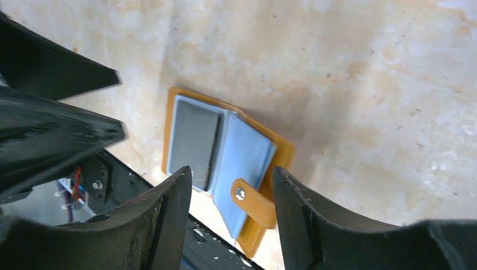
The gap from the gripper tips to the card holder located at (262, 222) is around 45 millimeters.
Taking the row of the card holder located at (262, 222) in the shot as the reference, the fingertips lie above it.
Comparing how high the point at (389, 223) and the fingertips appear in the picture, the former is lower.
